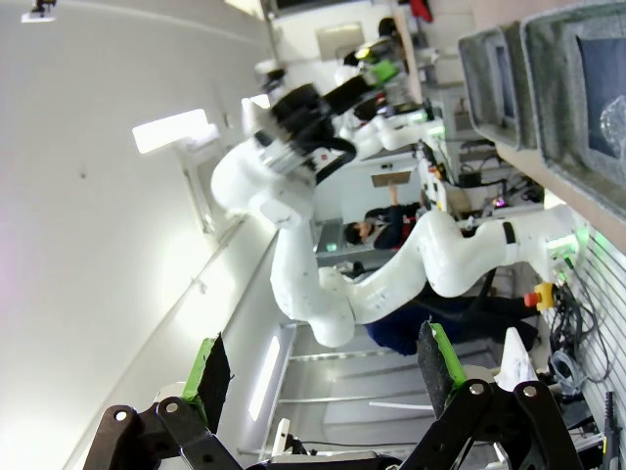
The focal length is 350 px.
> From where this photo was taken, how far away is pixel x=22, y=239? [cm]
That's 123.6 cm.
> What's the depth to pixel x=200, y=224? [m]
Looks like 2.768 m.
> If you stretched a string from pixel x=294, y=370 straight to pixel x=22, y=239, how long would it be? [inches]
That's roughly 127.6 in.
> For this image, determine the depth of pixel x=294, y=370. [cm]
Maybe 390.2 cm.
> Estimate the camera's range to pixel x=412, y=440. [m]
Roughly 3.025 m.
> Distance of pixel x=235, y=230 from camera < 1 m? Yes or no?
no
